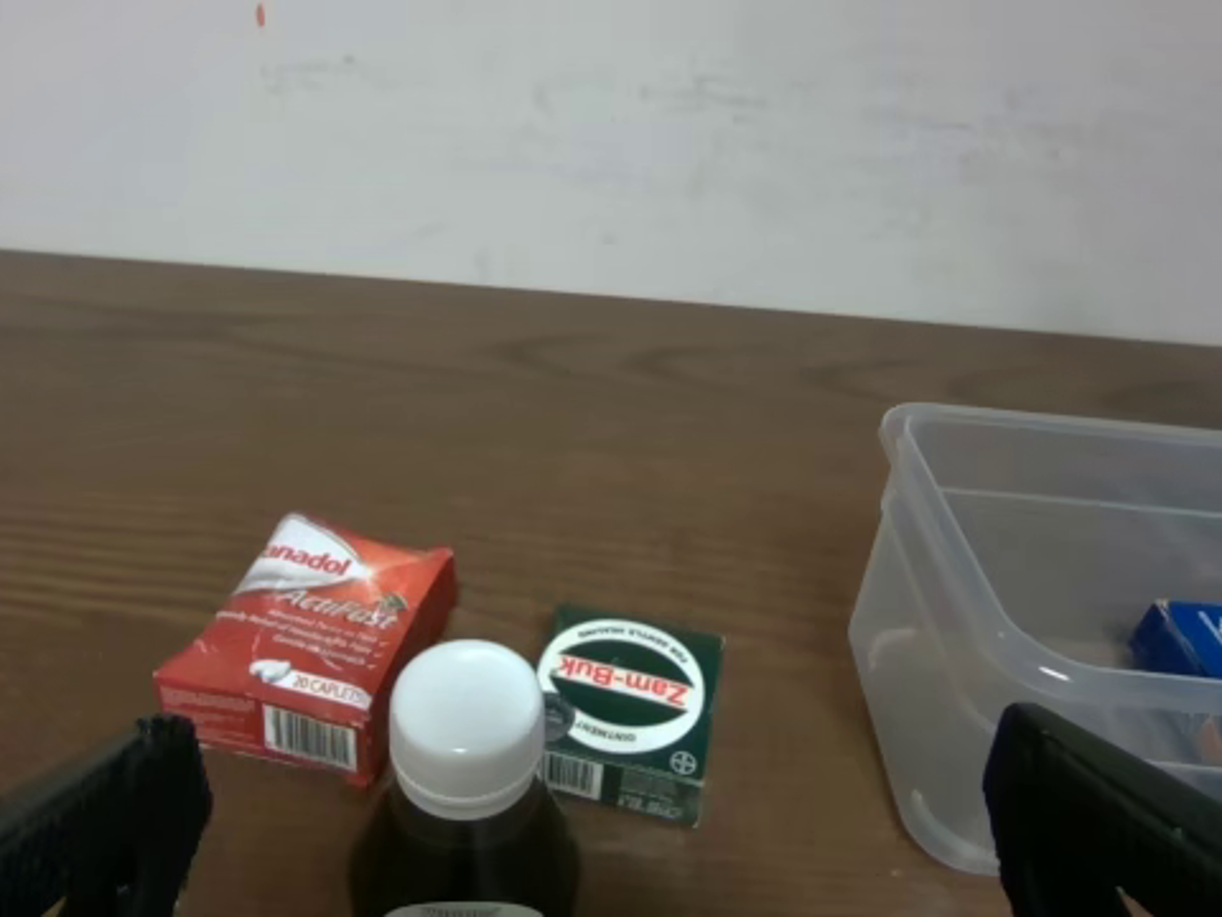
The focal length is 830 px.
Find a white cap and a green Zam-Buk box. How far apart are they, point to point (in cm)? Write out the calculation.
White cap: pixel (464, 704), depth: about 15.9 cm
Green Zam-Buk box: pixel (625, 671), depth: about 27.9 cm
Offset across the image: about 4.5 cm
Depth offset = 27.9 - 15.9 = 12.0 cm
Straight-line distance = sqrt(offset across the image^2 + depth offset^2) = sqrt(4.5^2 + 12.0^2) = 12.8 cm
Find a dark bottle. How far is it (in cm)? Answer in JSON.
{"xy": [464, 849], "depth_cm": 16.4}
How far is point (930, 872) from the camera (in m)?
0.256
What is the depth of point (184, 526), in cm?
36.4
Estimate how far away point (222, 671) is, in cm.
25.6
